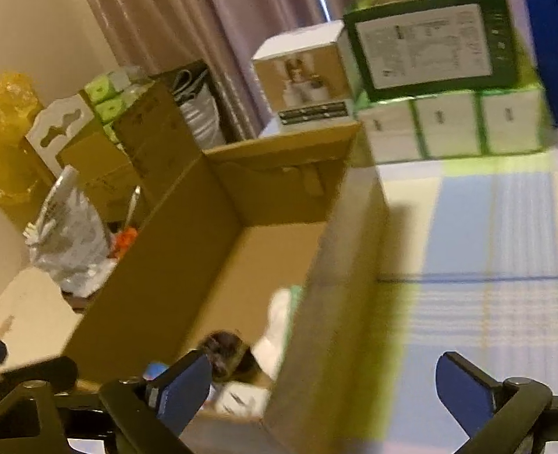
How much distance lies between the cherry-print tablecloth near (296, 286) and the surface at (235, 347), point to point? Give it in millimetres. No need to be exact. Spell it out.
cherry-print tablecloth not found
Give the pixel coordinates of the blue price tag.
blue price tag not found
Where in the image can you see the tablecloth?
(500, 224)
